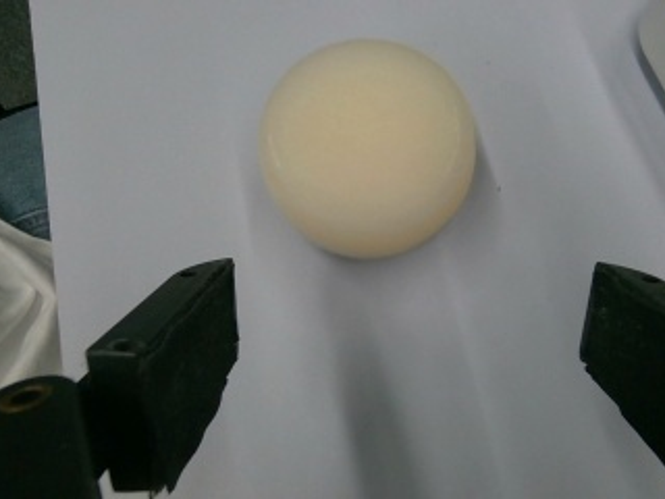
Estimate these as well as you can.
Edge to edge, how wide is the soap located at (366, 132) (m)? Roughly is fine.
0.06 m or so.
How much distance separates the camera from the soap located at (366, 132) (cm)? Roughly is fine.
Looks like 13 cm.
